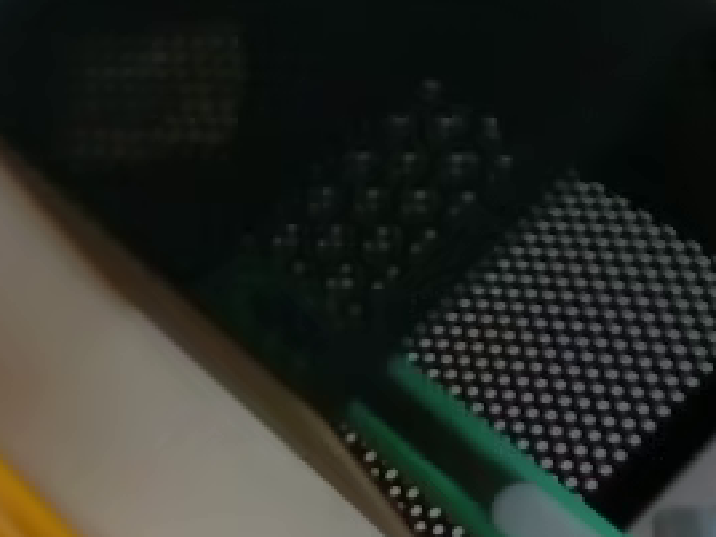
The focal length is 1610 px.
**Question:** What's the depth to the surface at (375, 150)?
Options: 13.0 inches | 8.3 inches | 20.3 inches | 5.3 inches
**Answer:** 8.3 inches

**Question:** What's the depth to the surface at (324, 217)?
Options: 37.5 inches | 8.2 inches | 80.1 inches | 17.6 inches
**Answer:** 8.2 inches

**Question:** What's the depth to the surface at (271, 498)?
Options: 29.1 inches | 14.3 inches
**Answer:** 14.3 inches

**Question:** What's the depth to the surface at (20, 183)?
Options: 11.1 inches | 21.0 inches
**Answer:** 11.1 inches

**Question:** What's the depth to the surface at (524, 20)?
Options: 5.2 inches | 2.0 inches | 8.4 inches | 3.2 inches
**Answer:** 8.4 inches

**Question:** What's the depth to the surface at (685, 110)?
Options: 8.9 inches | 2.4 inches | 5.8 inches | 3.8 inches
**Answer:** 8.9 inches

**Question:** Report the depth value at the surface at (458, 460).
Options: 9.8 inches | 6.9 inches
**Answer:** 9.8 inches

